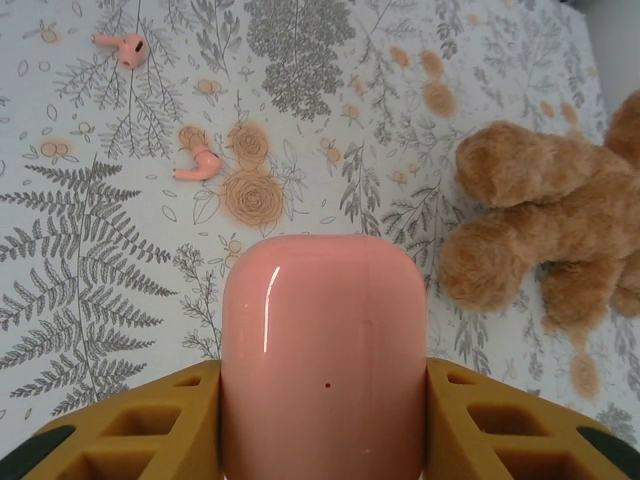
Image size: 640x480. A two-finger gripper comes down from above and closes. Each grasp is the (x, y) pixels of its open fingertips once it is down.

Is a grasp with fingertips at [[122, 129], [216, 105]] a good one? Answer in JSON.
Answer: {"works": false, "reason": "misses"}

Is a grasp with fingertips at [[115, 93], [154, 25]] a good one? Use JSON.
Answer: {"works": true}

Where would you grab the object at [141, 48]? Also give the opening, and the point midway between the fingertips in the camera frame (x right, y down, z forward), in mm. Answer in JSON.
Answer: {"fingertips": [[121, 23], [123, 83]], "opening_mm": 48, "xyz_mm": [-133, -125, 263]}

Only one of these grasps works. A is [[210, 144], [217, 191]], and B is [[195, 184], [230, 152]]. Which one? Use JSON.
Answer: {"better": "A", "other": "slips"}

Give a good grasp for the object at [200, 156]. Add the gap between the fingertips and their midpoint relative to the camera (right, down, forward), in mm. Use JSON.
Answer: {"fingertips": [[177, 132], [227, 205]], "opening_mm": 60, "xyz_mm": [-79, -47, 264]}

